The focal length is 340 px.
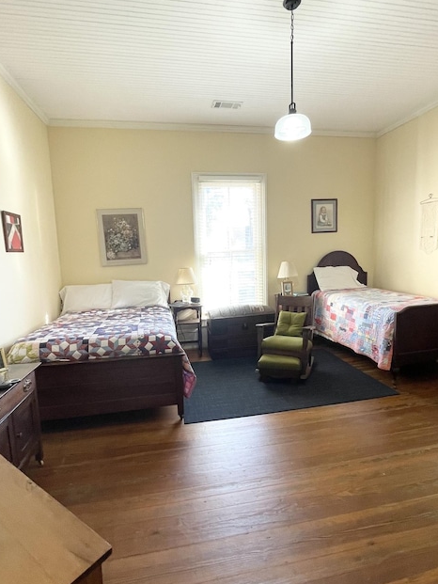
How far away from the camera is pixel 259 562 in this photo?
1549mm

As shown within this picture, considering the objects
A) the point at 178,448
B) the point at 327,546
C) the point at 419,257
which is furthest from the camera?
the point at 419,257

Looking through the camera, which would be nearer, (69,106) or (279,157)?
(69,106)

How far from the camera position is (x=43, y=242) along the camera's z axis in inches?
160

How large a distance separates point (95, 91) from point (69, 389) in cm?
308

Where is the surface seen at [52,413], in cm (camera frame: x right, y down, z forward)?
(-131, 96, 271)

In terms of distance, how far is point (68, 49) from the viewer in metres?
2.95

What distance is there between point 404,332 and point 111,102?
4037 millimetres

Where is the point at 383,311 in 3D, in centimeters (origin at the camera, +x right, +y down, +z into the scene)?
(168, 21, 350)

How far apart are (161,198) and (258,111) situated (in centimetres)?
167

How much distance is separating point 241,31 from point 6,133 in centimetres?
224

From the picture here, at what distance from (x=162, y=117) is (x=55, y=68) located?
1.46 m

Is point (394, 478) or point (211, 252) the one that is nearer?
point (394, 478)

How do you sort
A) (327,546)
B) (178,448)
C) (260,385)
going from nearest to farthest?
(327,546) < (178,448) < (260,385)

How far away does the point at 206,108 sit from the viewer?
14.0 feet

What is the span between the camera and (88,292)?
4466 mm

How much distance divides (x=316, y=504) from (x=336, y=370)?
216cm

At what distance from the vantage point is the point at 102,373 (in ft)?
8.99

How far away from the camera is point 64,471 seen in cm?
224

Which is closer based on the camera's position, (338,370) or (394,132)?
(338,370)

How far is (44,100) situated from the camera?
3904 mm

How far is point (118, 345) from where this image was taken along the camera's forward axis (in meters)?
2.74

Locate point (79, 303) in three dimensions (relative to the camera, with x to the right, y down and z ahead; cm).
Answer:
(-175, 15, 436)
